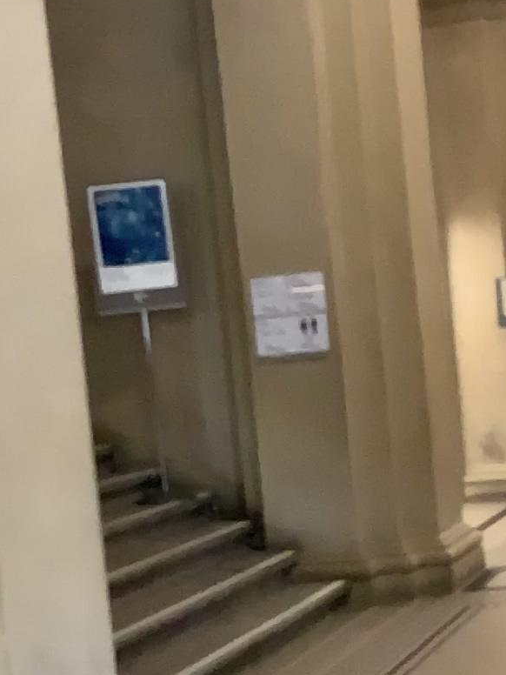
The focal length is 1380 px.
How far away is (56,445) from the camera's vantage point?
4.05 m

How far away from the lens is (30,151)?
13.4 ft

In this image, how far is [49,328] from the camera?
13.3ft

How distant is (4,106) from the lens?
402 centimetres

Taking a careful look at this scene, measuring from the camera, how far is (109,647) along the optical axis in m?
4.29
